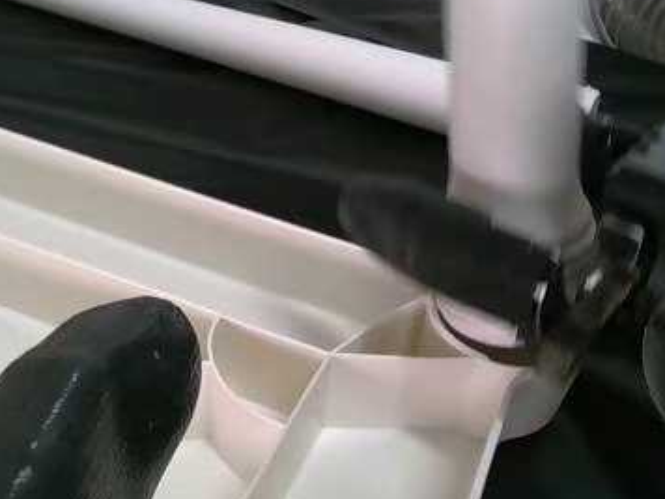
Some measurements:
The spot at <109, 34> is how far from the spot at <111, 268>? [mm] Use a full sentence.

Taking depth into account, the spot at <111, 268> and the spot at <109, 34> are 215 millimeters apart.

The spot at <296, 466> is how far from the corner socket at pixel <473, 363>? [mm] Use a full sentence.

Taking depth into account, the corner socket at pixel <473, 363> and the spot at <296, 466> are 55 millimeters apart.

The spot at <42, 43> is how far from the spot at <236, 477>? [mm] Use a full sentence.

Taking depth into account, the spot at <236, 477> and the spot at <42, 43> are 298 millimeters apart.

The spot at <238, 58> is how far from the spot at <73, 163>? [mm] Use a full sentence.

Taking depth into account, the spot at <73, 163> and the spot at <238, 58> are 154 millimeters apart.

